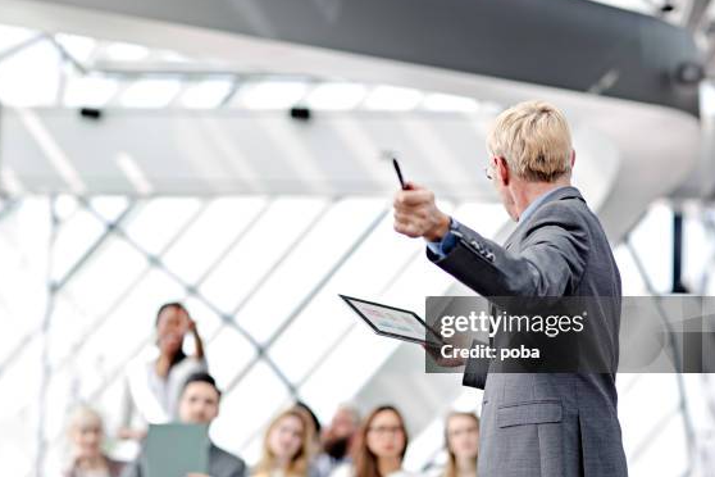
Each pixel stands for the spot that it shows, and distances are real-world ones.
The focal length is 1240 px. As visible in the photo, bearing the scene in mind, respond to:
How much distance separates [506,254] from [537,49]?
6924 millimetres

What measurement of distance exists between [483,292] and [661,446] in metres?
20.4

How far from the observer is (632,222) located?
13664mm

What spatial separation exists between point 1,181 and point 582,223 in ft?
39.9

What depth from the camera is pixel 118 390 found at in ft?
59.3

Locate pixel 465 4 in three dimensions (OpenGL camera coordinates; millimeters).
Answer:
(776, 1677, -8912)

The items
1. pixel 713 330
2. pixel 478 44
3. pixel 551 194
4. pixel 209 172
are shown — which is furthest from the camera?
pixel 209 172

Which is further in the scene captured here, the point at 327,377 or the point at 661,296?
the point at 327,377

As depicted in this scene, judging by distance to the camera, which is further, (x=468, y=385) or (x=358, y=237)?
(x=358, y=237)

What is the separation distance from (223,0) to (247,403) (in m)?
12.1

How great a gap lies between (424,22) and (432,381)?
10917 millimetres

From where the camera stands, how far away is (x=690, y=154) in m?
11.3

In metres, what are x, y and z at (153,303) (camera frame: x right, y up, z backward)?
(-3.18, -1.01, -19.27)

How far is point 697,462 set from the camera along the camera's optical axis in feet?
45.2

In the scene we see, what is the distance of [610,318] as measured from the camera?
2.93m

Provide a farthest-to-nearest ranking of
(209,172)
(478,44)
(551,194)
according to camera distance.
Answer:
(209,172)
(478,44)
(551,194)

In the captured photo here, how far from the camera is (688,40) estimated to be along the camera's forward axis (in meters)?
10.5

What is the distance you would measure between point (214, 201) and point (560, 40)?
418 inches

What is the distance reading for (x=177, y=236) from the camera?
19.3 metres

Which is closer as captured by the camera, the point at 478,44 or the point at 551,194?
the point at 551,194

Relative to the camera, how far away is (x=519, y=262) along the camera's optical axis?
254 cm

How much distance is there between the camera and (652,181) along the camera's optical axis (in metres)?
12.2

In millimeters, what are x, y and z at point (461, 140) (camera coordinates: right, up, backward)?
(1170, 1098, -13917)
